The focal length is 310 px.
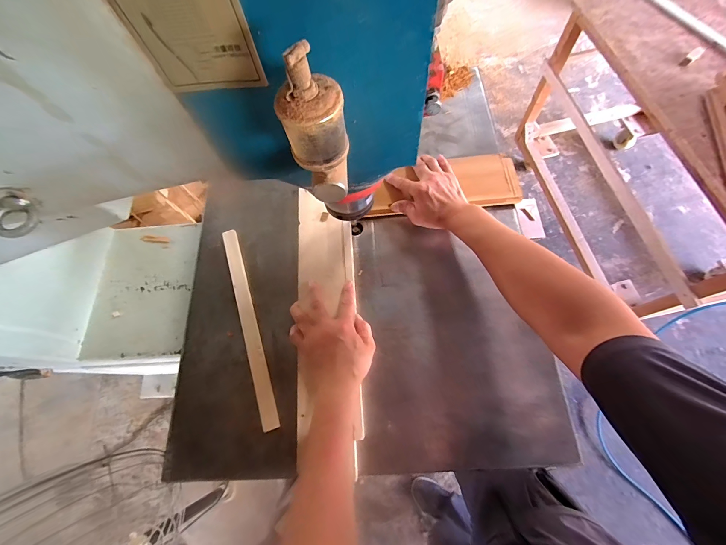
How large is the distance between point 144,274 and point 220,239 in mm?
441

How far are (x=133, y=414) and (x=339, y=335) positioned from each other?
1.474 meters

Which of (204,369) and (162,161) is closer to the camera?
(162,161)

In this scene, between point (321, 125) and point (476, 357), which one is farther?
point (476, 357)

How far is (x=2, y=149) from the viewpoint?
9.27 inches

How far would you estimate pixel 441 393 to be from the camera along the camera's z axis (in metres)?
0.473

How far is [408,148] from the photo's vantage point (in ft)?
0.929

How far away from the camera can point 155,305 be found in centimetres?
80.8

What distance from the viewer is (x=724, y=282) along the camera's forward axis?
75.0 centimetres

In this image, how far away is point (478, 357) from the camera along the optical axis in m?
0.481

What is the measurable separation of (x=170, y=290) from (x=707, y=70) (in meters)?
1.541

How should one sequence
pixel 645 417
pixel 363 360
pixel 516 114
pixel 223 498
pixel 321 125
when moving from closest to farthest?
pixel 321 125 → pixel 645 417 → pixel 363 360 → pixel 223 498 → pixel 516 114

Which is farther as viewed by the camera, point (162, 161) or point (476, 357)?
point (476, 357)

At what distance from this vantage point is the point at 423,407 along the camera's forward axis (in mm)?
466

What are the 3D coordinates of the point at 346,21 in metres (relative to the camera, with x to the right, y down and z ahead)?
(-0.010, -0.148, 0.181)

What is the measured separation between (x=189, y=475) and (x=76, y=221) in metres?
0.369

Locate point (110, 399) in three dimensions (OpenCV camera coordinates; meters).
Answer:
(-1.151, 0.581, 1.398)

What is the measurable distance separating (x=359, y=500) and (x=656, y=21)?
186.9 centimetres

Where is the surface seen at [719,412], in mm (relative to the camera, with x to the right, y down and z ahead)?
(251, 98, 216)

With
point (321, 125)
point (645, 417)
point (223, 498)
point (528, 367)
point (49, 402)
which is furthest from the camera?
point (49, 402)

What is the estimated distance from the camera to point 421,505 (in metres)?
1.148

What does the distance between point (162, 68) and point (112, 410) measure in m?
1.721

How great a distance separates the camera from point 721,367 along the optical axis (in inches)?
51.26
